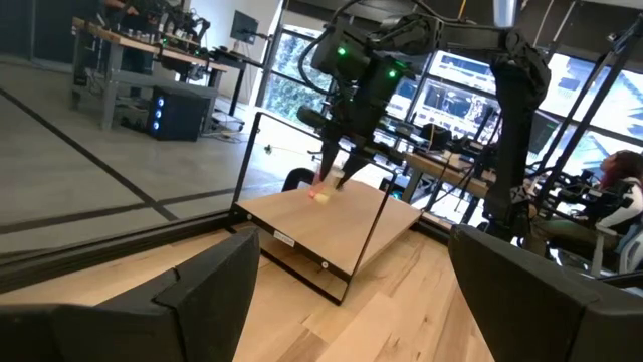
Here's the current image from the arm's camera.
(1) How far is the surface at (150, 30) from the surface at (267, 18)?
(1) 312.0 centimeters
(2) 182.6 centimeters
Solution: (2) 182.6 centimeters
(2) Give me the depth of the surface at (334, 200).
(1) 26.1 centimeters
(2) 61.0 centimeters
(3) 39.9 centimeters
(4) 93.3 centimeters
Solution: (2) 61.0 centimeters
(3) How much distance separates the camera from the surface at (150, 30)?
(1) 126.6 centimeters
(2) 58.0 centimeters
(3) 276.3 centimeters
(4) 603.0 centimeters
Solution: (3) 276.3 centimeters
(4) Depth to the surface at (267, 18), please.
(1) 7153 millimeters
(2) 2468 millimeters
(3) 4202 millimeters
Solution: (3) 4202 millimeters
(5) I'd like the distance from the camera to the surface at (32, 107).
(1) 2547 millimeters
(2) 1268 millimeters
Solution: (1) 2547 millimeters
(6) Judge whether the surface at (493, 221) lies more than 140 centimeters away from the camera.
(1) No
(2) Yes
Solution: (1) No
